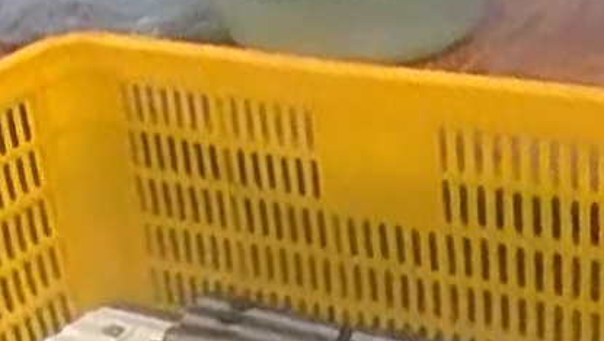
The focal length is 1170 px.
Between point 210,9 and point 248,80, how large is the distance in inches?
7.54

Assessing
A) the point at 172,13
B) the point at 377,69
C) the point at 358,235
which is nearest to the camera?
the point at 377,69

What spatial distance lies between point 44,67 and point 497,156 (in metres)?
0.398

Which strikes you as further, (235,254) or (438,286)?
(235,254)

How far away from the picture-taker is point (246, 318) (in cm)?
95.5

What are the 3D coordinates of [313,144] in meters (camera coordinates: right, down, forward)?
(0.009, -0.019, 0.873)

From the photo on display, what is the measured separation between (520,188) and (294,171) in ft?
0.614

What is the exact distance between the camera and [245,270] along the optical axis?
3.221 ft

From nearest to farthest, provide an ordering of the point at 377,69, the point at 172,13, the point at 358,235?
the point at 377,69
the point at 358,235
the point at 172,13

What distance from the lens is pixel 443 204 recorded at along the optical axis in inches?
33.17

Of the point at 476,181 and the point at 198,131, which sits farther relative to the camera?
the point at 198,131

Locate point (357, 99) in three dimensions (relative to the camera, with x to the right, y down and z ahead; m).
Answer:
(0.039, -0.050, 0.826)

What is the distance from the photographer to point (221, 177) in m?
0.948

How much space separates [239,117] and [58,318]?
0.255 m

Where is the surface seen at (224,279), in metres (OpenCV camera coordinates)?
(-0.066, 0.093, 0.999)

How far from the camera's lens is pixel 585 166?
0.759 metres

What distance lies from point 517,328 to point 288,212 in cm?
20.1

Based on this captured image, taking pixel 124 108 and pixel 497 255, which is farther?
pixel 124 108

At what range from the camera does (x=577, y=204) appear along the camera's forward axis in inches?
30.80

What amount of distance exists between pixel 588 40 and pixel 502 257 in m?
0.363

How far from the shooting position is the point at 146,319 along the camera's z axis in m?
0.979

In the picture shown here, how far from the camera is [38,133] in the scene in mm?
984

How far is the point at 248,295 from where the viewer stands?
990 millimetres
